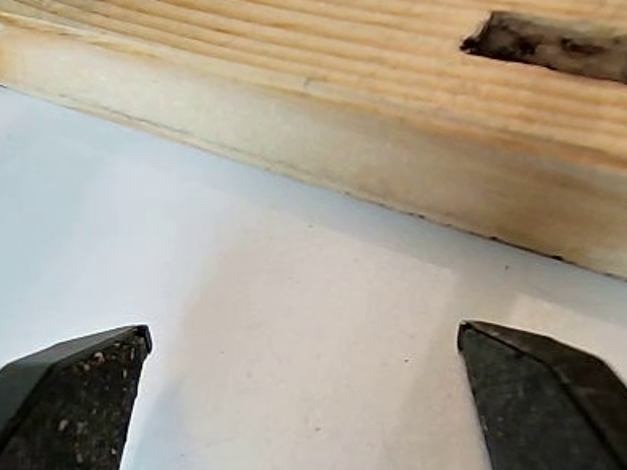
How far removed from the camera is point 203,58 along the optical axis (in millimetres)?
124

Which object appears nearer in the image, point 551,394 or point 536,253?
point 551,394

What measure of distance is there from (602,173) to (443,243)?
0.035 m

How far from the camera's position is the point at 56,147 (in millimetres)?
156

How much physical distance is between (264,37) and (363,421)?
9.3cm

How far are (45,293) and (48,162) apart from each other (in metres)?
0.049

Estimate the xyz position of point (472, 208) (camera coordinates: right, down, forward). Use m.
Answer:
(0.036, -0.005, 0.112)

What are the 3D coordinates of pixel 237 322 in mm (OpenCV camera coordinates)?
(-18, 21, 113)

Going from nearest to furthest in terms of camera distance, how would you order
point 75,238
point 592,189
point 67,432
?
point 67,432 → point 592,189 → point 75,238

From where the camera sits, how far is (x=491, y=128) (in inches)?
3.87

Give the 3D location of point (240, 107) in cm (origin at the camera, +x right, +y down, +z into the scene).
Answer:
(-1.8, -3.1, 12.6)

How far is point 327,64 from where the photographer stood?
11.5 cm

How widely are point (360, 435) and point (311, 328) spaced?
0.087 feet

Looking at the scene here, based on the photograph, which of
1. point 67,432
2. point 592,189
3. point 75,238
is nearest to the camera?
point 67,432

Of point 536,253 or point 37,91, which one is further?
point 37,91

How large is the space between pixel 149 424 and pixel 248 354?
0.088 feet

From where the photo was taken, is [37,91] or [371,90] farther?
[37,91]

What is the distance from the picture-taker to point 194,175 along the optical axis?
14.2 centimetres

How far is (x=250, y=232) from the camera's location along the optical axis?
127 millimetres

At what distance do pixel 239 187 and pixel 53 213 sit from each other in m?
0.056

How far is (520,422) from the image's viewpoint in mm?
72

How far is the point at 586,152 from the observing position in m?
0.092

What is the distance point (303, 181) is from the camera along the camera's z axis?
0.135 metres
